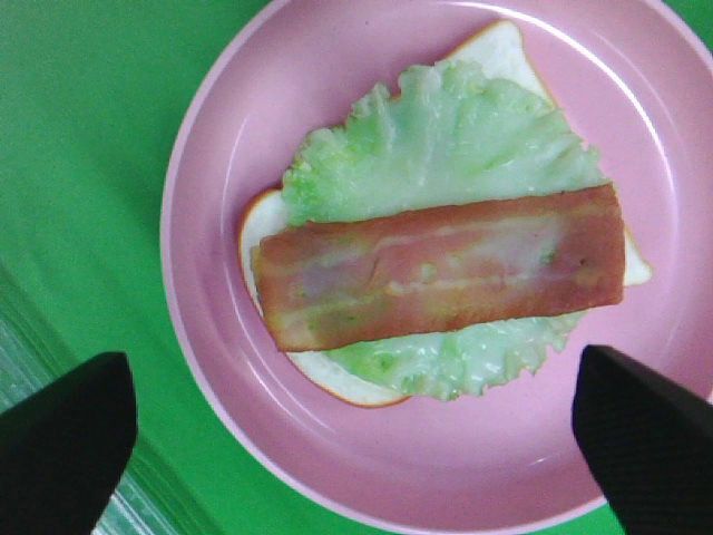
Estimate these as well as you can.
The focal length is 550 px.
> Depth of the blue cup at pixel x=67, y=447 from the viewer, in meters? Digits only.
No blue cup in this image
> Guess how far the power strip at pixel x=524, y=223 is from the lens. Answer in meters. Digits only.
Not visible
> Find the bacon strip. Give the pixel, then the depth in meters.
x=446, y=268, 0.180 m
